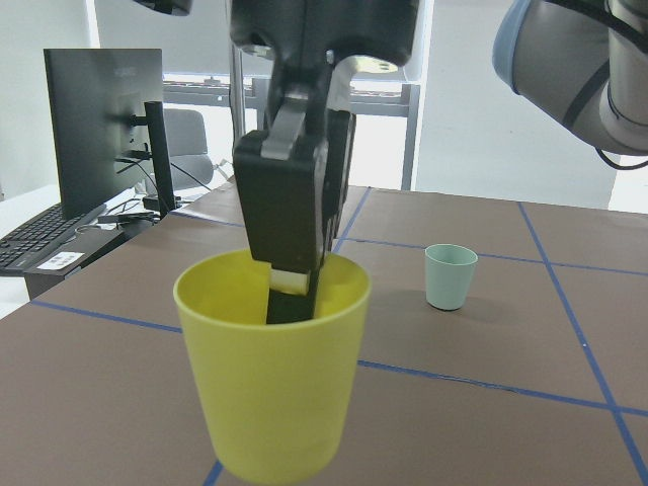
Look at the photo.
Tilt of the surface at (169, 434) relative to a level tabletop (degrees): 0°
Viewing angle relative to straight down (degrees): 67°
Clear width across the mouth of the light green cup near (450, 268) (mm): 66 mm
